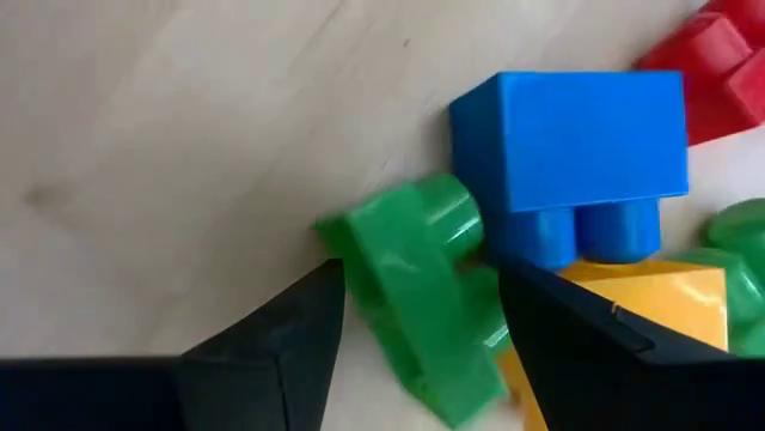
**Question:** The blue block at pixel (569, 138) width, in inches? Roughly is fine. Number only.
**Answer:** 3

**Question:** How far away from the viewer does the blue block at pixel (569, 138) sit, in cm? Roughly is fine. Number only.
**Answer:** 11

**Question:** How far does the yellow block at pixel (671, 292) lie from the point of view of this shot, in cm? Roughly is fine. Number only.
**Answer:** 12

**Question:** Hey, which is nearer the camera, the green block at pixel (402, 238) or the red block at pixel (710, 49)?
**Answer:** green block

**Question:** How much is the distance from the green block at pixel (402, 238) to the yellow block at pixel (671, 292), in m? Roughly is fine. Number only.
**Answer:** 0.09

